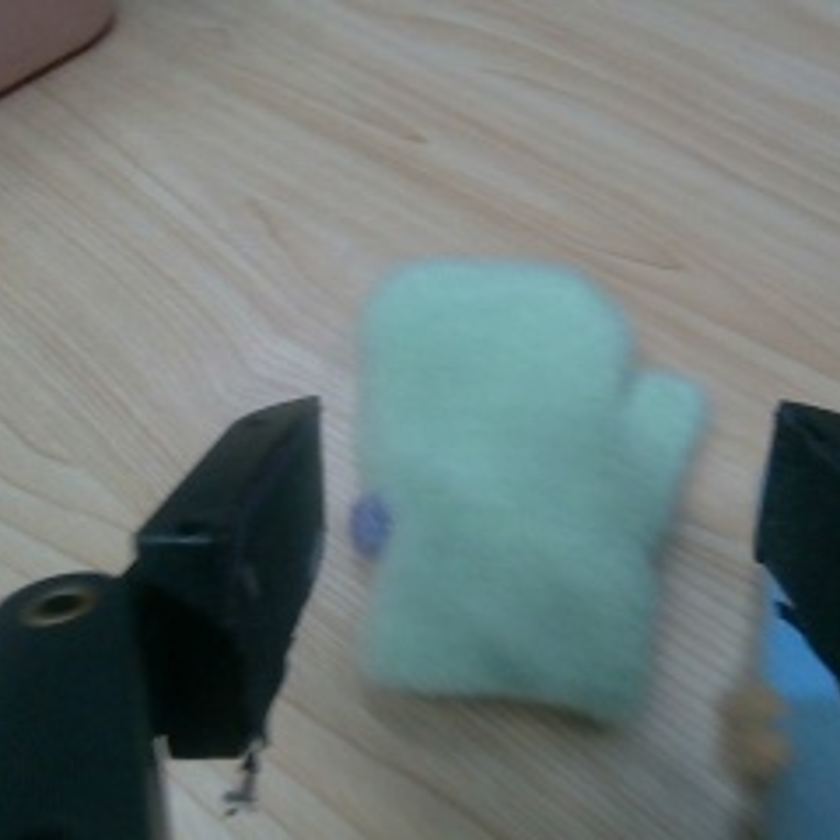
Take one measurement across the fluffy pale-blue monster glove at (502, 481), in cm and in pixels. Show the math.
Real size ≈ 7.3 cm
Edges: (361, 460), (673, 507)
Size in pixels = √((673 - 361)² + (507 - 460)²) = 316 px
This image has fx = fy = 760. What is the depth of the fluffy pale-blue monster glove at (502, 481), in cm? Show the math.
Distance from the camera = focal length · real size / size in pixels = 760 · 7.3 / 316 = 17.6 cm
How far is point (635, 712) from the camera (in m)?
0.163
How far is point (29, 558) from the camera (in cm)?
17.8
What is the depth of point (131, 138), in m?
0.259
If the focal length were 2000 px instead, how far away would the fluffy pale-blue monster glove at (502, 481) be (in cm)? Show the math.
Distance from the camera = focal length · real size / size in pixels = 2000 · 7.3 / 316 = 46.2 cm
